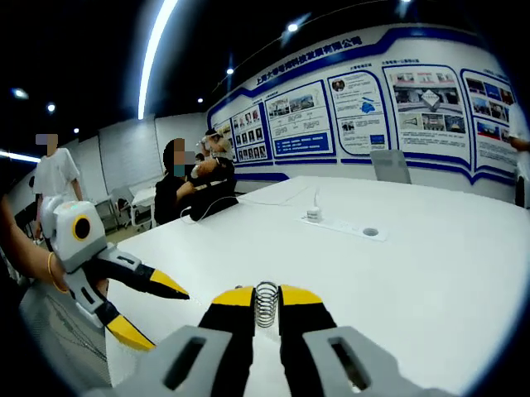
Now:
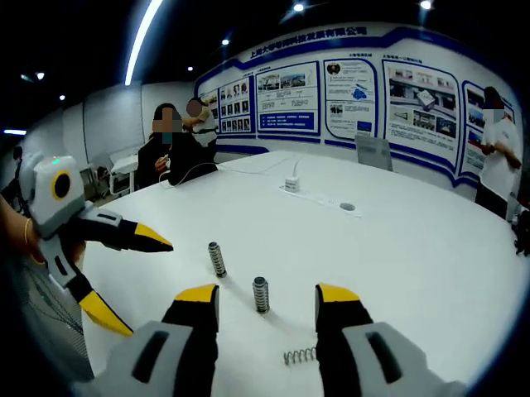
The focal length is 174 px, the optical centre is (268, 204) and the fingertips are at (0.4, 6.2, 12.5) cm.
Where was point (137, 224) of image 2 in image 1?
[154, 270]
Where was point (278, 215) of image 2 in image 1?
[303, 249]
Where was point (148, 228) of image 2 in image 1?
[165, 275]
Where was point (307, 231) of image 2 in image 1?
[333, 263]
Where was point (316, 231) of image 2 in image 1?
[342, 262]
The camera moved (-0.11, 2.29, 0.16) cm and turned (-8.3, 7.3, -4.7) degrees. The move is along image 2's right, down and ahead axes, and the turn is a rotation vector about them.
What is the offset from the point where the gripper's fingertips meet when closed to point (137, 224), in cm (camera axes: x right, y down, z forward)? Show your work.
Match in image 1: (154, 270)
Lens distortion: too large to triangulate
Estimated depth ≈ 15.2 cm
Right of the camera ≈ -14.4 cm
Down from the camera ≈ 2.2 cm
Offset = (right, down, depth) − fingertips = (-14.4, 2.2, 15.2) − (0.4, 6.2, 12.5) = (-14.8, -4.0, 2.7) cm
Is that point where the fingertips would close? no
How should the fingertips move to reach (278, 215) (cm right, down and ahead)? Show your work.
Match in image 1: (303, 249)
Lens distortion: small
With the camera's turn undone = (303, 249) rotated by (8.3, -7.3, 4.7) degrees = (277, 224)
Parallax in y = 224 − 215 = 9 px, too small to triangulate
Estimated depth ≈ 38.9 cm
Right of the camera ≈ 2.4 cm
Down from the camera ≈ 2.5 cm
Offset = (right, down, depth) − fingertips = (2.4, 2.5, 38.9) − (0.4, 6.2, 12.5) = (2.0, -3.7, 26.4) cm
Is that point where the fingertips would close? no
